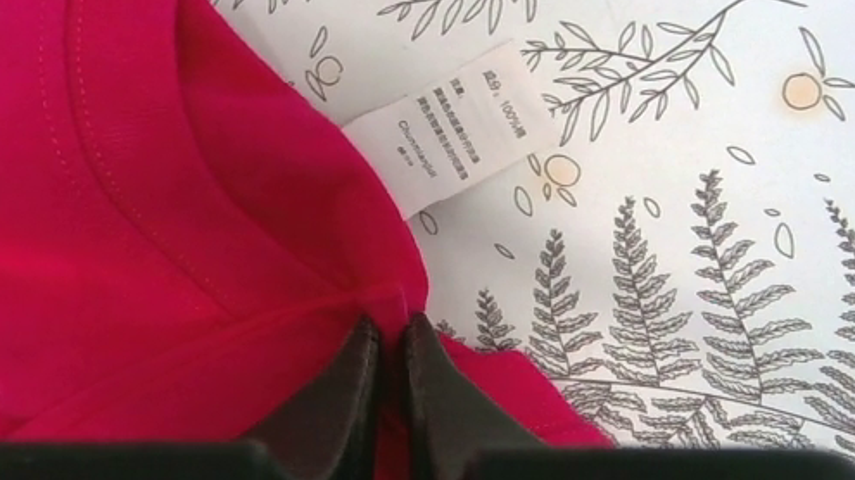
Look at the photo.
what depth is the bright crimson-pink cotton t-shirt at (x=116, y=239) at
5.7 inches.
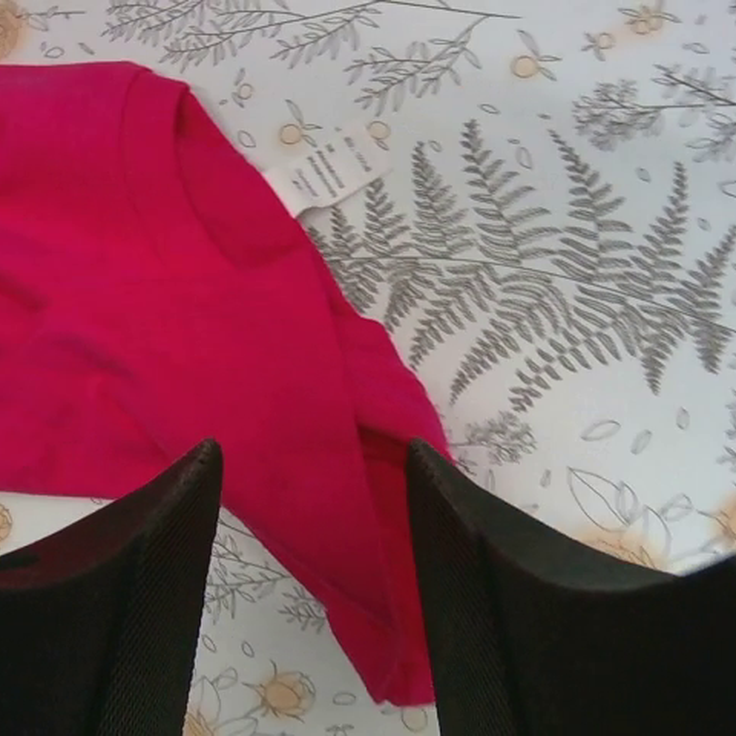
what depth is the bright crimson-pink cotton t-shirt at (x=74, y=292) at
8.1 inches.
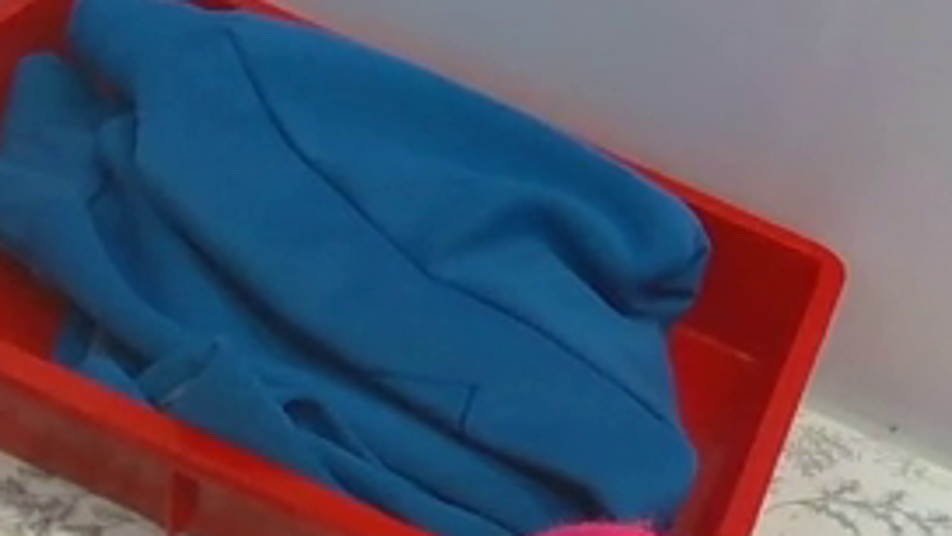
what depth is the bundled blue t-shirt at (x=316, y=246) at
23.6 inches.
